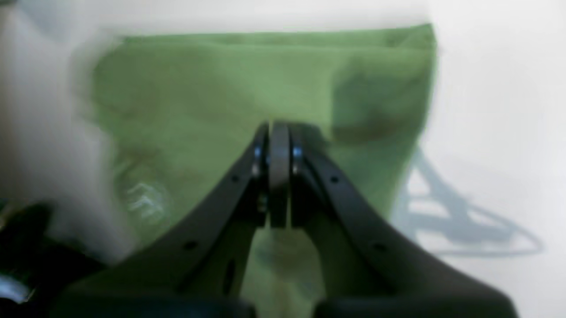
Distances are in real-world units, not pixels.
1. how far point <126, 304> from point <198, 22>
18.6 cm
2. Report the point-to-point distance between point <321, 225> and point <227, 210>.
3.1 cm
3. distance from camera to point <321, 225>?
7.9 cm
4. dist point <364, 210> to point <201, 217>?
4.6 cm
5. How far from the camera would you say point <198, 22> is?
17.4 cm
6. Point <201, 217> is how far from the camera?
6.6 cm
